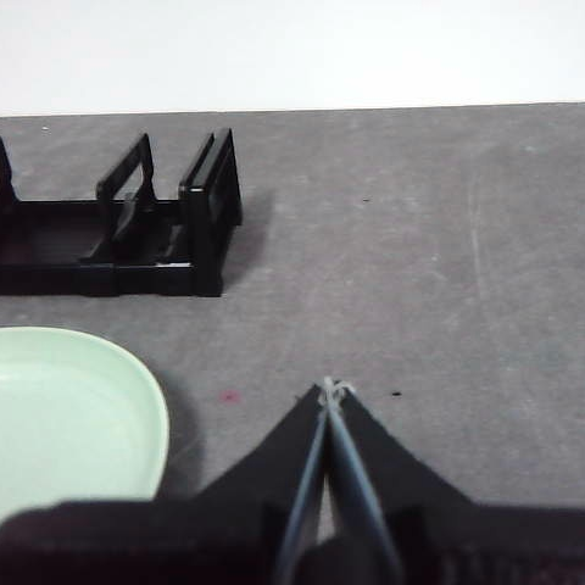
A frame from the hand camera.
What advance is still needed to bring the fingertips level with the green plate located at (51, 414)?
Roughly 12.5 cm
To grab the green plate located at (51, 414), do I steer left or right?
Left
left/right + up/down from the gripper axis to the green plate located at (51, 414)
Left: 14.4 cm; down: 8.9 cm
